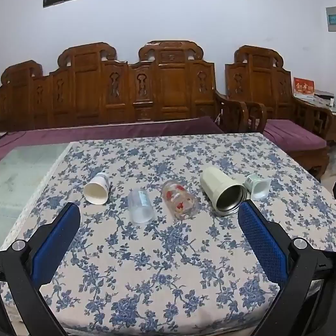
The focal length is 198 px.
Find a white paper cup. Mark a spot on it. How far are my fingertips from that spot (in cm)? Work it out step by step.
Where the fingertips would meet: at (159, 198), depth ≈ 13.1 cm
White paper cup: at (96, 189), depth ≈ 49.7 cm
Forward = object depth - fingertip depth = 49.7 - 13.1 = 36.6 cm
Right of the fingertips ≈ -16.7 cm
Down from the fingertips ≈ 7.7 cm
Distance = √(forward² + right² + down²) = √(36.6² + (-16.7)² + 7.7²) = 41.0 cm
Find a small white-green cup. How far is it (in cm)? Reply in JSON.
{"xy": [257, 186], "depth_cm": 49.0}
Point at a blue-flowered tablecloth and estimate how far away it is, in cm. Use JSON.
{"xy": [160, 265], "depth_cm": 33.5}
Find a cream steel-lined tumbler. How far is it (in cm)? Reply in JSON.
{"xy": [222, 191], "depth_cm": 42.7}
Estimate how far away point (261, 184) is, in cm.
49.1
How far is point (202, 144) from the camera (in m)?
0.850
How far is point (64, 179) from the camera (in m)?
0.620
